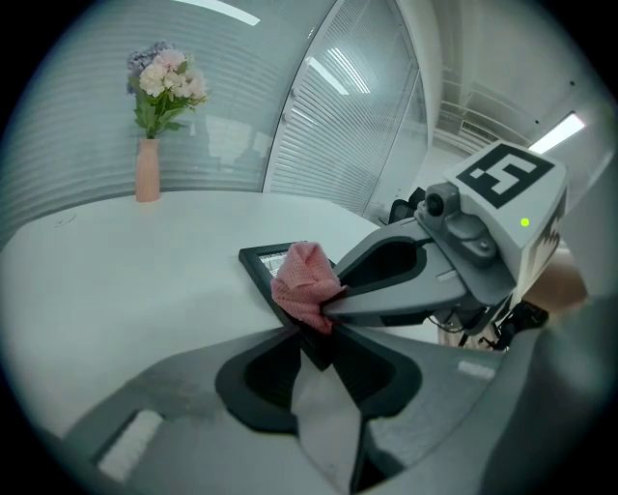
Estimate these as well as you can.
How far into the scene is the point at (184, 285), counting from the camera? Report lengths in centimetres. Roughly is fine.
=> about 11 centimeters
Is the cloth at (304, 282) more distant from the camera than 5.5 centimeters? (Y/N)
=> Y
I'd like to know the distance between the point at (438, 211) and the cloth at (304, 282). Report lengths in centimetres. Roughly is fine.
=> about 13 centimeters
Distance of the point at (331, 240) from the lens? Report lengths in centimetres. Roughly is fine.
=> about 32 centimeters
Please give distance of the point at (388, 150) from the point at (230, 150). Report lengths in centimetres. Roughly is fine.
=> about 127 centimeters
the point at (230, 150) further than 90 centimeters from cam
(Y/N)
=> N
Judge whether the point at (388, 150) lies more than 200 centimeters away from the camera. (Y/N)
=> N
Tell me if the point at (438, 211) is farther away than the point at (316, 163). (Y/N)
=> N
